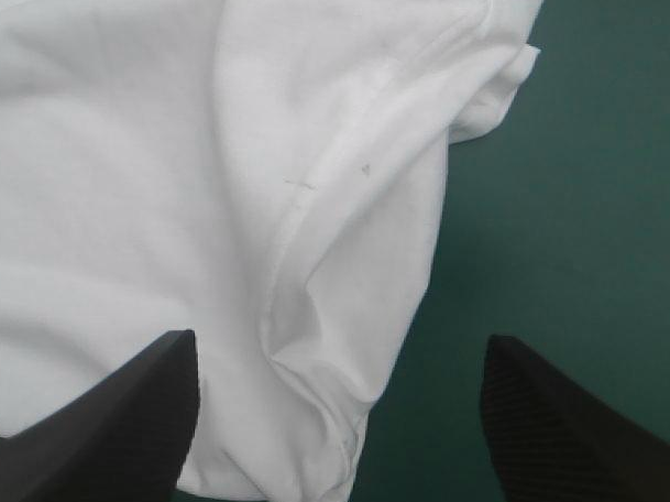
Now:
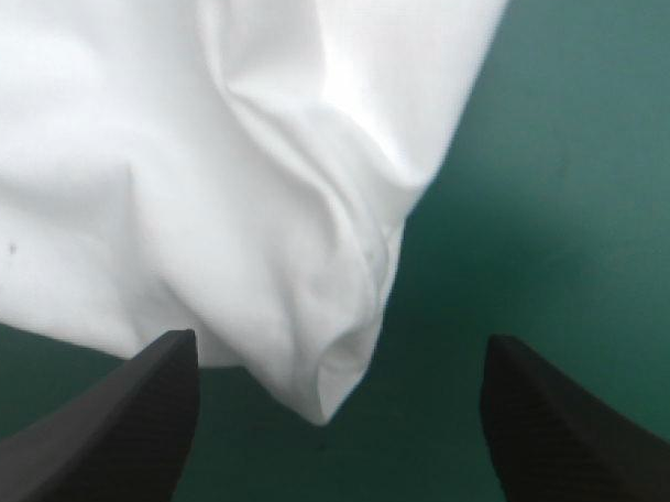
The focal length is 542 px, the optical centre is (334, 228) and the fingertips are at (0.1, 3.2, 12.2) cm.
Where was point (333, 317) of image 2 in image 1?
[324, 478]
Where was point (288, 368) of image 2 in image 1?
out of view
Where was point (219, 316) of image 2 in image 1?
[255, 471]
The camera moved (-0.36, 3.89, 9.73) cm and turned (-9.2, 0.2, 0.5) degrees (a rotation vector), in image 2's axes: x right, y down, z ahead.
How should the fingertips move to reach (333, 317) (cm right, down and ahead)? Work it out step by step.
In image 1: (324, 478)
Lens distortion: small
With the camera's turn undone = (324, 478) rotated by (9.2, -0.2, -0.5) degrees = (324, 379)
Shift in y = 379 - 317 = 62 px
Pixels from centre = 379 - 228 = 151 px
Depth = (focal length * move down - pixels from centre * move ahead) / shift = (542 * 3.89 - 151 * 9.73) / 62 = (2108.38 - 1469.23) / 62 = 639.15 / 62 = 10.3 cm
Right of the camera = (x - centre x) * depth / focal length = (333 - 334) * 10.3 / 542 = 0.0 cm
Down from the camera = (y - centre y) * depth / focal length = (317 - 228) * 10.3 / 542 = 1.7 cm
From the fingertips = (right, down, depth) - fingertips = (0.0, 1.7, 10.3) - (0.1, 3.2, 12.2) = (-0.1, -1.5, -1.9) cm
Is that point where the fingertips would close? no
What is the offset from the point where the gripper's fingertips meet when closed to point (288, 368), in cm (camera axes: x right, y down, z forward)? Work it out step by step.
In image 1: out of view, so can't triangulate
Estimated depth ~ 12.0 cm
Right of the camera = (x - centre x) * depth / focal length = (288 - 334) * 12.0 / 542 = -1.0 cm
Down from the camera = (y - centre y) * depth / focal length = (368 - 228) * 12.0 / 542 = 3.1 cm
From the fingertips = (right, down, depth) - fingertips = (-1.0, 3.1, 12.0) - (0.1, 3.2, 12.2) = (-1.1, -0.1, -0.2) cm
Is that point where the fingertips would close? yes
